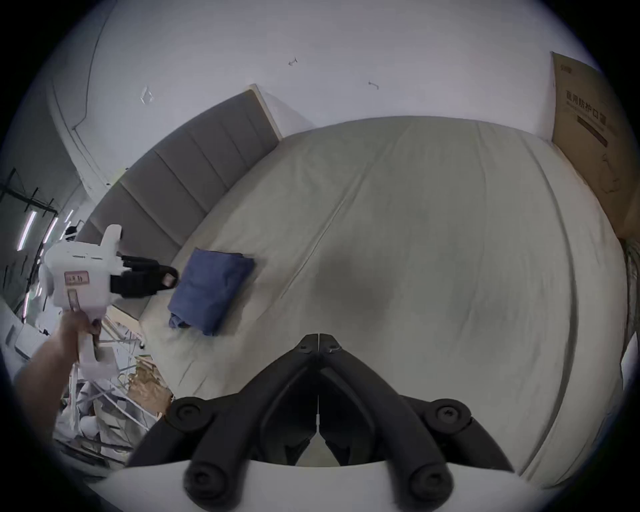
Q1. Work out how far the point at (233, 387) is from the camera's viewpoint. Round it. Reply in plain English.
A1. Approximately 23 cm.

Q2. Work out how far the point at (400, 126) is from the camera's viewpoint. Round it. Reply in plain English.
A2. Approximately 57 cm.

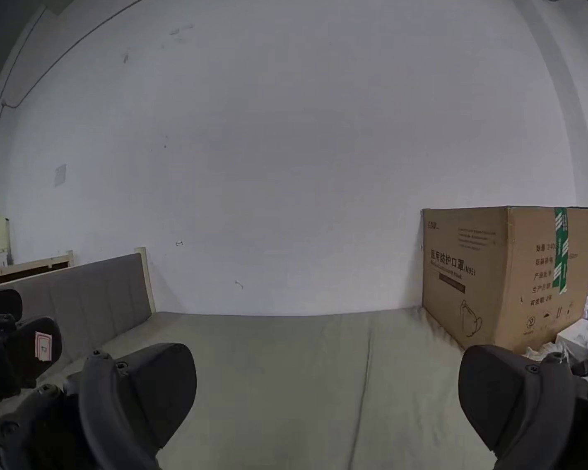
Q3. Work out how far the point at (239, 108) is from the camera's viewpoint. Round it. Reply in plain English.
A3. Approximately 108 cm.

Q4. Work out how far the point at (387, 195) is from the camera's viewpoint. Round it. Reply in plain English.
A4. Approximately 101 cm.

